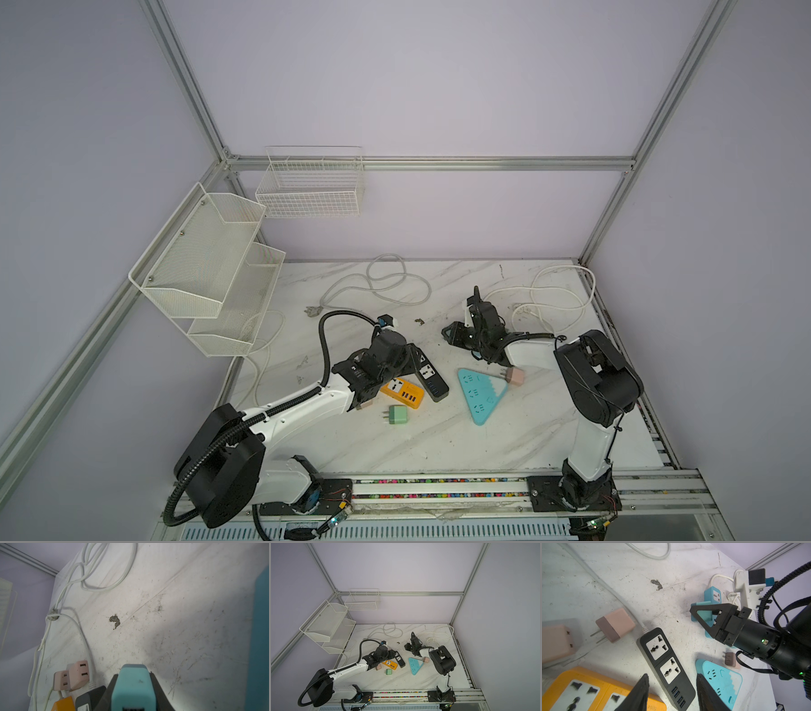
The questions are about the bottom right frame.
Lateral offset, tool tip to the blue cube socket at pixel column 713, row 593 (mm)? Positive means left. -130
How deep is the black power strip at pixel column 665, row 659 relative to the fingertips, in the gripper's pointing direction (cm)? 7
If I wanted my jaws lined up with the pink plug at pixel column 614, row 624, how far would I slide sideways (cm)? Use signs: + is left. 10
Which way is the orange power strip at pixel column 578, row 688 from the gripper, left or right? left
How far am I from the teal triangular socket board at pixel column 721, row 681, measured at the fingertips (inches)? 8
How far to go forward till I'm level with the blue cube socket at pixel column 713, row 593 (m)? 0.25
